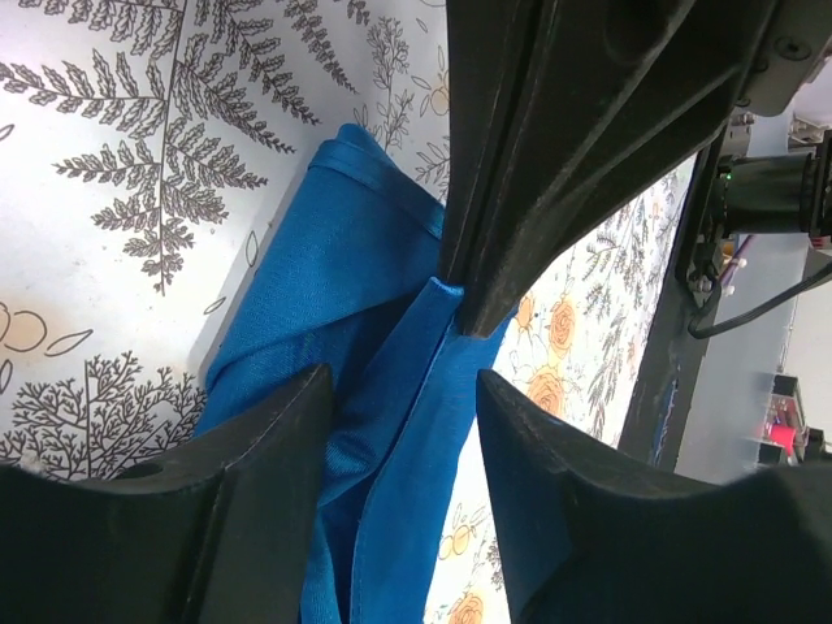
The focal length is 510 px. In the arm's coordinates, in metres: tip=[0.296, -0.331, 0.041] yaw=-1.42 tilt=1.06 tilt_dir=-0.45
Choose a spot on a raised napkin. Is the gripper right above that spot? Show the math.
Raised napkin: pixel (345, 248)
Where the gripper would land: (352, 368)
Gap right in the image ≈ -0.018 m
Gap up in the image ≈ 0.036 m
Image right, in the arm's axes = (cos(yaw), sin(yaw)) = (cos(-1.42), sin(-1.42)) = (0.150, -0.989)
Image up, in the arm's axes = (-sin(yaw), cos(yaw)) = (0.989, 0.150)
Move = gap right × image right + gap up × image up = -0.018 × (0.150, -0.989) + 0.036 × (0.989, 0.150) = (0.033, 0.023) m
Target = tip + move = (0.296, -0.331) + (0.033, 0.023) = (0.329, -0.308) m
Distance to move = √(0.033² + 0.023²) = 0.040 m
Lined up (within 0.02 m)? 0.040 ≥ 0.02, so no
